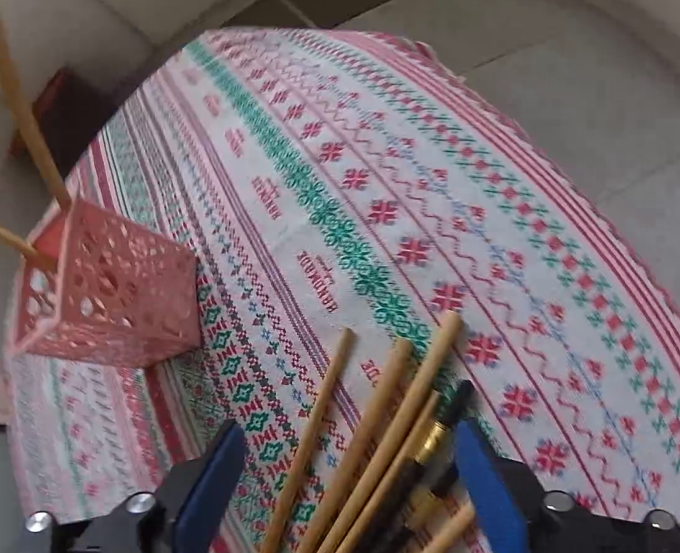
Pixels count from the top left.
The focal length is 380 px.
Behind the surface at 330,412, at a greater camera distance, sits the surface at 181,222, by 8.9cm.
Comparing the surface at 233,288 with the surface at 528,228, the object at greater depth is the surface at 233,288.
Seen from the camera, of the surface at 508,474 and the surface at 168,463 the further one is the surface at 168,463.
